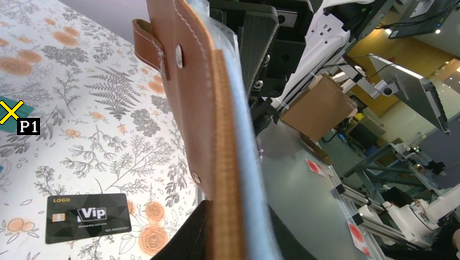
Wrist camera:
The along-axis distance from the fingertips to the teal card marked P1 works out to 7.9 in.
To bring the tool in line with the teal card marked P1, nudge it left.
